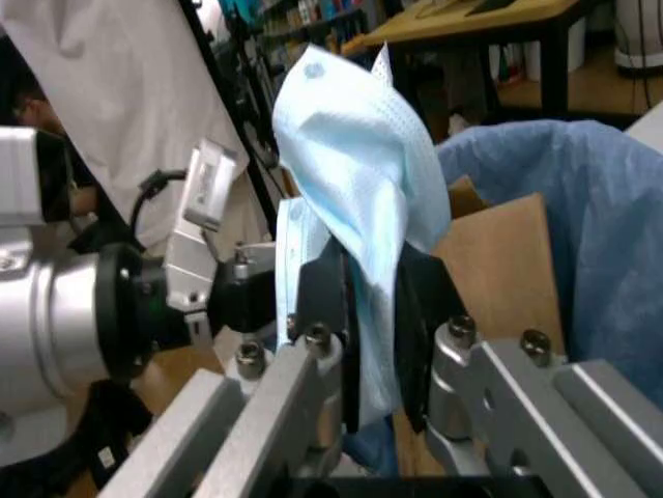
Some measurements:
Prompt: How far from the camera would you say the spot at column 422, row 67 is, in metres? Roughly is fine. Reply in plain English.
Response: Maybe 2.1 m.

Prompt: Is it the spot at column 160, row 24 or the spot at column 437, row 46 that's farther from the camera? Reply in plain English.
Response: That would be the spot at column 437, row 46.

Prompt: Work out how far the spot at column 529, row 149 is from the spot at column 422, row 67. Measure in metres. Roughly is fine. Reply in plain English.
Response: That's roughly 2.1 m.

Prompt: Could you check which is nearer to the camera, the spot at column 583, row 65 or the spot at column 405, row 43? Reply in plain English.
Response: Should be the spot at column 405, row 43.

